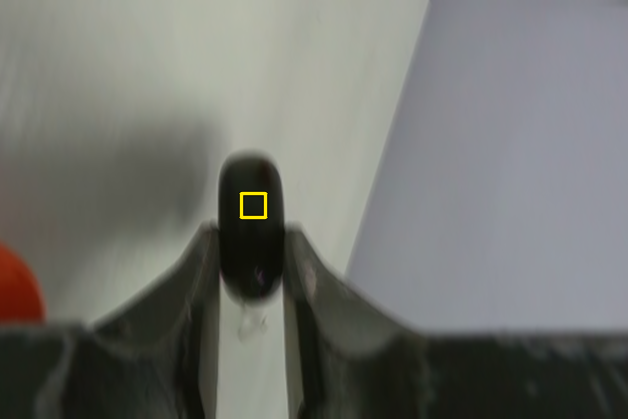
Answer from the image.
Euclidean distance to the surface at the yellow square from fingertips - 15 millimeters
